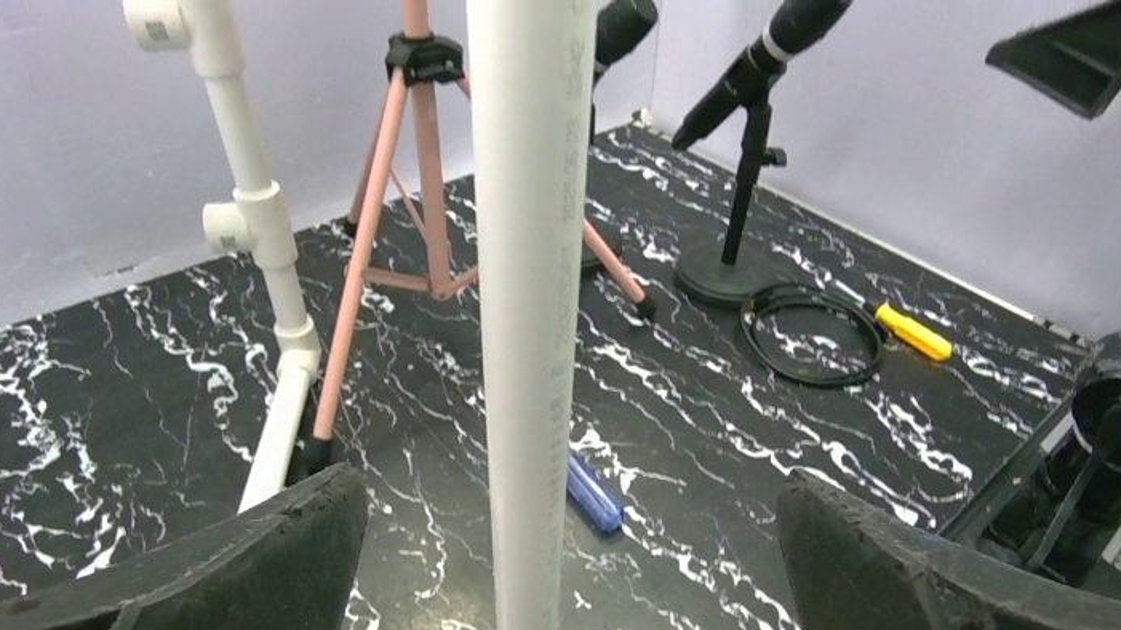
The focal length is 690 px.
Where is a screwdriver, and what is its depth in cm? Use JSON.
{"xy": [918, 336], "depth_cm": 69.1}
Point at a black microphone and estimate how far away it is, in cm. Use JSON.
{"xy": [787, 47], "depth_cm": 58.0}
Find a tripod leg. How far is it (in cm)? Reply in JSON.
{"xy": [390, 119], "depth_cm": 50.8}
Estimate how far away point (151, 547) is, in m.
0.489
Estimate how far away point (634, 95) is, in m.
1.083
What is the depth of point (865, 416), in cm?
62.2
